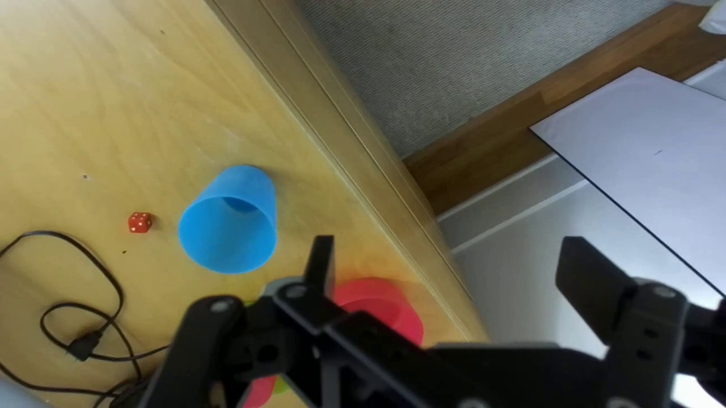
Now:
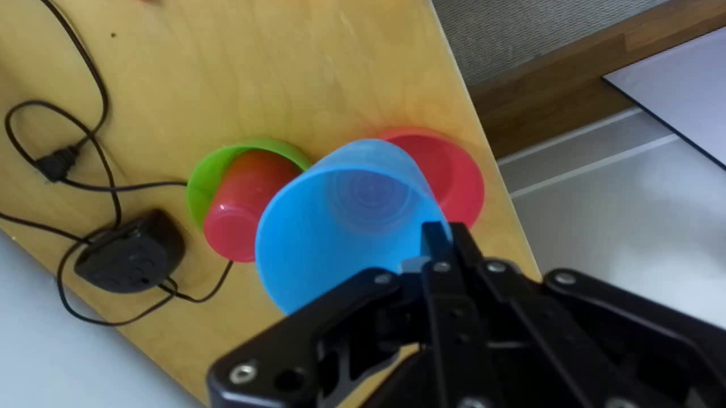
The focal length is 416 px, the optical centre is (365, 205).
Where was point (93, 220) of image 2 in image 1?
[116, 378]
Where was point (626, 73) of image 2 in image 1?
[548, 123]
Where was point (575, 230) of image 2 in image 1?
[523, 275]
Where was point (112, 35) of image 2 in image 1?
[123, 252]
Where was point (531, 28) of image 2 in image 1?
[461, 97]
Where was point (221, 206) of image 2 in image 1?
hidden
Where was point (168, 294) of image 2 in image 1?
out of view
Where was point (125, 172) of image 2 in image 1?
[141, 341]
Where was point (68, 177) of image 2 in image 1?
[94, 352]
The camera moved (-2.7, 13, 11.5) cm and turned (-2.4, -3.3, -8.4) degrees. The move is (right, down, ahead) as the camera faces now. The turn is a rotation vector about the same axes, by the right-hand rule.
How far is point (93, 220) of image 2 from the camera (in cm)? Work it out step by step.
Match in image 1: (116, 378)
Lens distortion: small
With the camera's turn undone = (116, 378) rotated by (2.4, 3.3, 8.4) degrees = (131, 318)
Disparity in y = 318 - 220 = 98 px
Pixels from centre = 318 - 205 = 113 px
Depth = (focal length × move down - pixels from centre × move ahead) / disparity = (416 × 13 - 113 × 11.5) / 98 = (5408 - 1299.5) / 98 = 4108.5 / 98 = 41.9 cm
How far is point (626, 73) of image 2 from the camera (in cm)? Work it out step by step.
Match in image 1: (548, 123)
Lens distortion: small
With the camera's turn undone = (548, 123) rotated by (2.4, 3.3, 8.4) degrees = (591, 133)
Disparity in y = 133 - 73 = 60 px
Pixels from centre = 133 - 205 = -72 px
Depth = (focal length × move down - pixels from centre × move ahead) / disparity = (416 × 13 - (-72) × 11.5) / 60 = (5408 - (-828)) / 60 = 6236 / 60 = 103.9 cm
